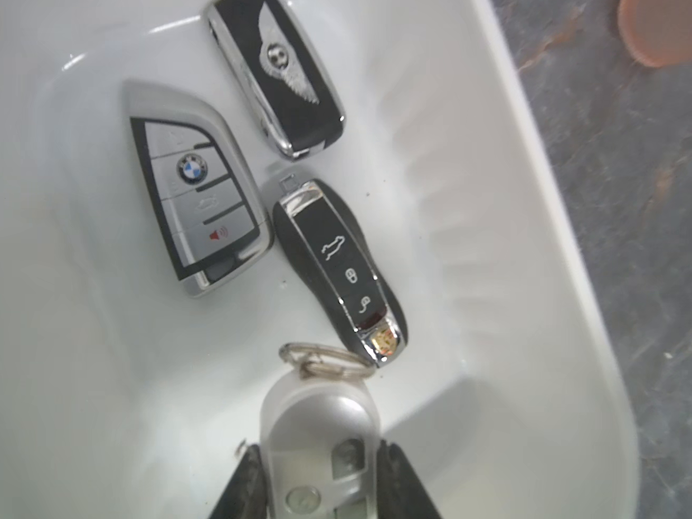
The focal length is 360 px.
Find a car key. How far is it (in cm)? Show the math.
Location: (277, 67)
Edges: (242, 88), (313, 51)
Apparent span = sqrt((313 - 242)^2 + (88 - 51)^2) = 80 px
Real span ≈ 3.2 cm
Distance from the camera = focal length * real span / apparent span = 360 * 3.2 / 80 = 14.4 cm
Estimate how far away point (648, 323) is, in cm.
20.2
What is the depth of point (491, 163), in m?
0.117
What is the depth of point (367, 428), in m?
0.085
